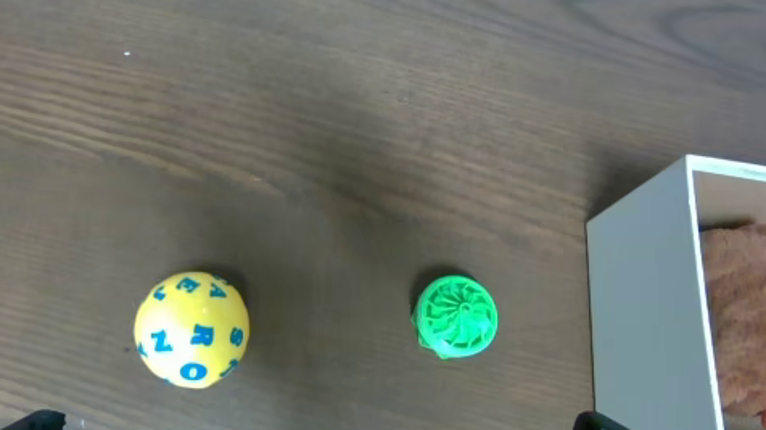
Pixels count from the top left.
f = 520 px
Tell me the width of the green disc in the real world. I need it in m. about 0.051 m
Let me know the depth of the green disc. I need it in m. about 0.325 m
